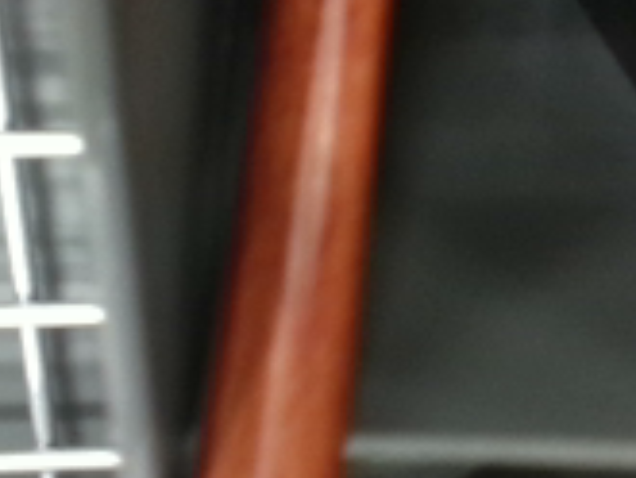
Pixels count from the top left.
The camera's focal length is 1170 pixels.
The distance from the camera to the reddish-brown wooden spoon @ x=302, y=171 is 8 centimeters.
Going straight from the reddish-brown wooden spoon @ x=302, y=171 to the caddy @ x=572, y=210 covers 4 centimeters.
The camera is separated from the caddy @ x=572, y=210 by 11 centimeters.
The z-distance from the camera to point x=318, y=121 is 8 centimeters.
In this image, the depth of point x=194, y=356 is roughly 8 centimeters.
The Euclidean distance from point x=25, y=476 to point x=391, y=121 measures 13 centimeters.
Point x=25, y=476 sits 22 centimeters from the camera.
